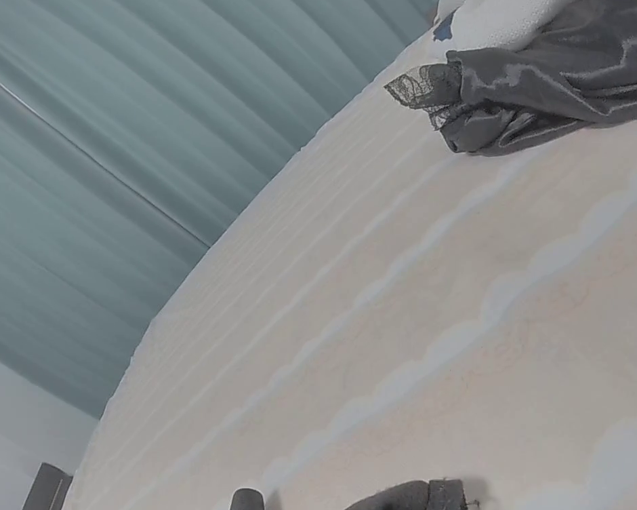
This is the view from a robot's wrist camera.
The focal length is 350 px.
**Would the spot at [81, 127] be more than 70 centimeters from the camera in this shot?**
yes

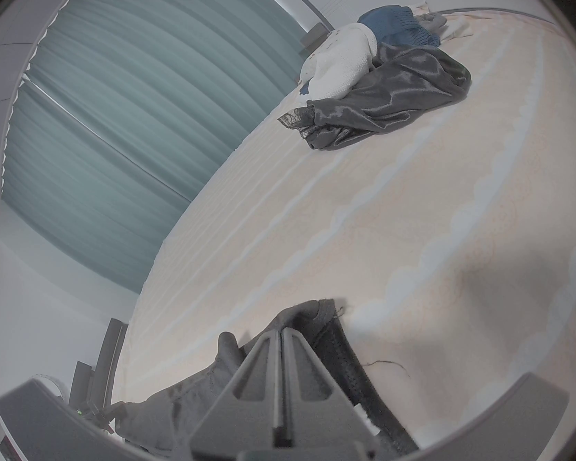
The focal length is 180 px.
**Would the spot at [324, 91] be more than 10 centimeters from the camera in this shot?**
yes

